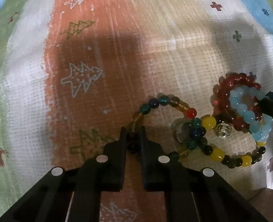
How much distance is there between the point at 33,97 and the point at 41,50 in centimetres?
5.7

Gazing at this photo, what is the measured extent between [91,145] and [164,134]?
0.063 metres

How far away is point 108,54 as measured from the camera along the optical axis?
132 mm

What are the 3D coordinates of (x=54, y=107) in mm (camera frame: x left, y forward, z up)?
(78, 122, 2)

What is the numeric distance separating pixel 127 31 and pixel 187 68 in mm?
73

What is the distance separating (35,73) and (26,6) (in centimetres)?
16.7

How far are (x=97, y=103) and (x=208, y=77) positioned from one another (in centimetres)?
11.1

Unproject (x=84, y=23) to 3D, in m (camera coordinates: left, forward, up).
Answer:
(0.061, 0.137, 0.100)

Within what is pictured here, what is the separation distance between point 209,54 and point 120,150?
130 millimetres

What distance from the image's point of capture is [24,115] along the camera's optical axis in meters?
0.120

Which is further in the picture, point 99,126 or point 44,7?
point 44,7

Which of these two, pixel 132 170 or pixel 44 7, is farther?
pixel 44 7

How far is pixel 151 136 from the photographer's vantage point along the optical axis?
0.398ft

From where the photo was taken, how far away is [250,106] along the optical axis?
12.4 cm

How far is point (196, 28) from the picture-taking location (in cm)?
13.6

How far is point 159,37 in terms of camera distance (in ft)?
0.442

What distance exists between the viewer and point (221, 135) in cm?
11.9

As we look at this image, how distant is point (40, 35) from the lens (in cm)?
13.5

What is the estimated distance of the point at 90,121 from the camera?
4.77 inches

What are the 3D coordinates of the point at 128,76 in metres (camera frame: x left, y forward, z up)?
(0.008, 0.130, 0.032)
